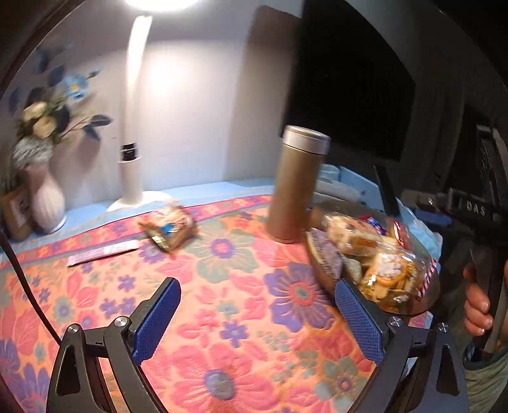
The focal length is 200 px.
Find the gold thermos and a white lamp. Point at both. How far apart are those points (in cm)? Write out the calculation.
Gold thermos: at (295, 187), depth ~ 30.1 cm
White lamp: at (133, 133), depth ~ 30.2 cm
Offset across the image ~ 32.7 cm
Depth offset = 30.2 - 30.1 = 0.1 cm
Straight-line distance = sqrt(offset across the image**2 + depth offset**2) = sqrt(32.7**2 + 0.1**2) = 32.7 cm
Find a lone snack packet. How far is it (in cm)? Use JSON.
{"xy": [170, 227], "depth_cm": 28.8}
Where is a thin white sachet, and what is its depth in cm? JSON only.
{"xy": [102, 253], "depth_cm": 24.5}
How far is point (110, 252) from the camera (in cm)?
25.3
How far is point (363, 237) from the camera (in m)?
0.219
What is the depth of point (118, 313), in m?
0.184
